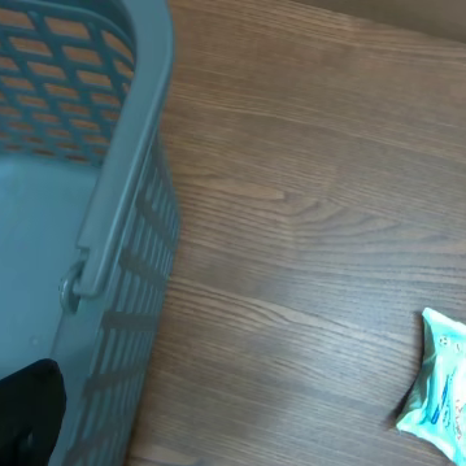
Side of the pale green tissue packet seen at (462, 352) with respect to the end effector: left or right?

right

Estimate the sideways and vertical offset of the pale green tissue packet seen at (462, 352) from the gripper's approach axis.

right 17.8 centimetres, then down 20.8 centimetres

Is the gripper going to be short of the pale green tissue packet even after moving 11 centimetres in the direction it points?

yes

